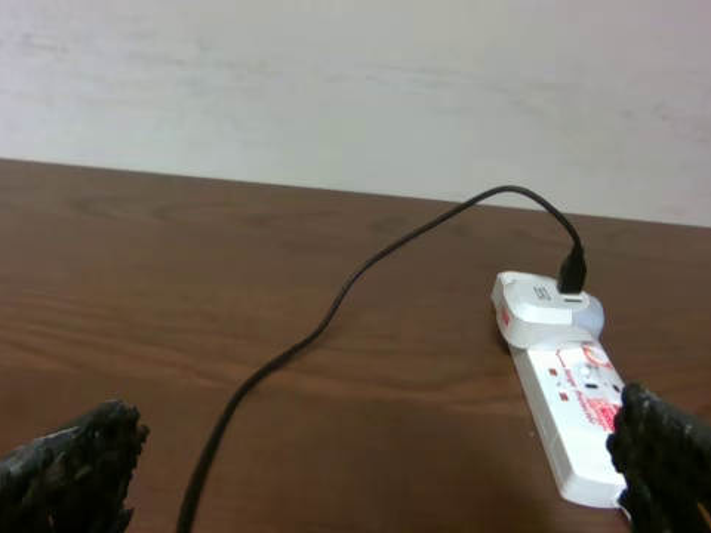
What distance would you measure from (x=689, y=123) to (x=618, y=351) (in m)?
0.346

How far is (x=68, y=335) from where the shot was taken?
0.358 metres

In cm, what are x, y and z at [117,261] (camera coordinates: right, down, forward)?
(-22.0, -0.5, 44.7)

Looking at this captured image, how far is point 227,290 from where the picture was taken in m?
0.420

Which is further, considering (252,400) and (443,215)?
(443,215)

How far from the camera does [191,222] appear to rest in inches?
20.58

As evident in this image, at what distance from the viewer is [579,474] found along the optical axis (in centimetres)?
25.7

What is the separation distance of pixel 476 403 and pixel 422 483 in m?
0.076

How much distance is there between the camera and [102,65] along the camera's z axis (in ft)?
1.830

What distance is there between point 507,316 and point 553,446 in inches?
3.71

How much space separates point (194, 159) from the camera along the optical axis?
613 mm

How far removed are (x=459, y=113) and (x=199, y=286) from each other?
0.359m

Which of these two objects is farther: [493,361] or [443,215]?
[443,215]

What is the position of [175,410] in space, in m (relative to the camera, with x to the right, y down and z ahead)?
(-0.114, 0.092, 0.305)

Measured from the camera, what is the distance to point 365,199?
0.607m

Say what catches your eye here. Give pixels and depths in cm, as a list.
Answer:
- white adapter [542, 302]: 33.2 cm

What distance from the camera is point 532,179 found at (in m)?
0.604

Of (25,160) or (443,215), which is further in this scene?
(25,160)
